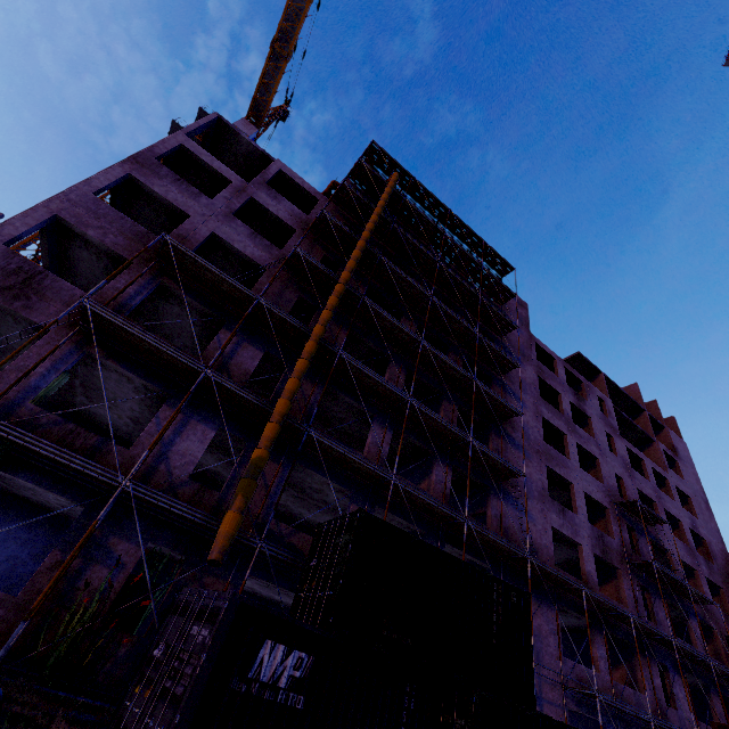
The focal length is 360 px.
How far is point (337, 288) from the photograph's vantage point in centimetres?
1655

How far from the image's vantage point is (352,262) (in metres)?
18.0

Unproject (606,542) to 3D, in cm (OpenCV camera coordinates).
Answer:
(1586, 1168, 2389)

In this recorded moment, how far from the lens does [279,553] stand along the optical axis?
10.8 m

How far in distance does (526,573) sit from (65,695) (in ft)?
60.9

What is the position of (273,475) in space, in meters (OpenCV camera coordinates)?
(-3.35, 4.10, 13.47)

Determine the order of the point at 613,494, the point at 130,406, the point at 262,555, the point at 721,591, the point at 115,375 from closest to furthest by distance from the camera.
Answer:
the point at 262,555 < the point at 115,375 < the point at 130,406 < the point at 613,494 < the point at 721,591

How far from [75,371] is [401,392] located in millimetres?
13302

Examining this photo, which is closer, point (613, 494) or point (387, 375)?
point (387, 375)

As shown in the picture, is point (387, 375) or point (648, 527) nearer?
point (387, 375)

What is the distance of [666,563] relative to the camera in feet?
101

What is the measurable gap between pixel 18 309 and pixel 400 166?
25.9m

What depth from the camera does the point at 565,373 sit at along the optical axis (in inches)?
1347

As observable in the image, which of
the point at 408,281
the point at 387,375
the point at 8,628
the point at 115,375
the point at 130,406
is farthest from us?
the point at 408,281

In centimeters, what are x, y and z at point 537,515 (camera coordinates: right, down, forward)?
(999, 874, 2111)

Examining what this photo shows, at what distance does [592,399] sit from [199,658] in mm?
36097

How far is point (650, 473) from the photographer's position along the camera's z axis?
33.1 meters

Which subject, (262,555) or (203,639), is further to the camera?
(262,555)

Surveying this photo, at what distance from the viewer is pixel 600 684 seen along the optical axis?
1795 cm

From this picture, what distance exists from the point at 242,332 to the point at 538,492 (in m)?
19.4

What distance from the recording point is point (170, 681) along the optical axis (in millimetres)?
6121

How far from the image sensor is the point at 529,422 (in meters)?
25.3

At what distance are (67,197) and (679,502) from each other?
48.9 metres
